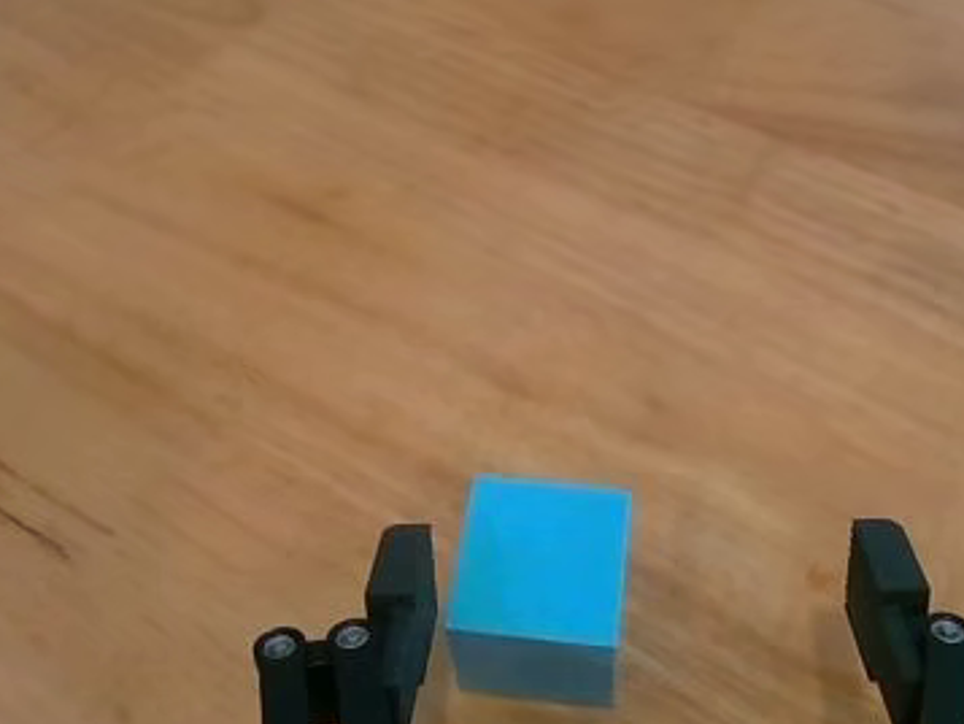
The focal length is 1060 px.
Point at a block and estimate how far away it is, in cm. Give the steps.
Pixel: (544, 584)
Opposite edges: (527, 697), (549, 482)
Apparent size = sqrt((549 - 527)^2 + (697 - 482)^2) = 216 px
Physical size ≈ 4.0 cm
Depth = focal length * physical size / apparent size = 1060 * 4.0 / 216 = 19.6 cm
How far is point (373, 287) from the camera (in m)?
0.27
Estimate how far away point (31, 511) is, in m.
0.23
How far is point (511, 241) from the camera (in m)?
0.28
